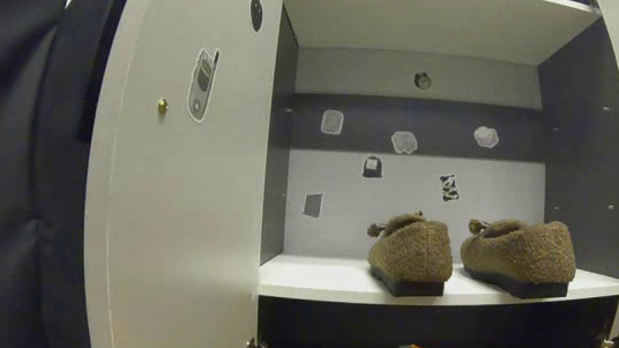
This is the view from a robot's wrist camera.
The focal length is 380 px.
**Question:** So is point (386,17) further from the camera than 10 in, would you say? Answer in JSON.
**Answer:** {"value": true}

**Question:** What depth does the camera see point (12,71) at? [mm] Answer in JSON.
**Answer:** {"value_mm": 681}

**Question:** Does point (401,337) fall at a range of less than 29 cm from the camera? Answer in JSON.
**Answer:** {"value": false}

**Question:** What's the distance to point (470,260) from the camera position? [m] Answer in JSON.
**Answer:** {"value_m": 0.439}

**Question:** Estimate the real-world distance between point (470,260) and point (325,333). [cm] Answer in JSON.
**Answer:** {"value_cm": 34.9}

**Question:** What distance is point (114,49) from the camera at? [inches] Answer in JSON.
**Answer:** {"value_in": 5.6}

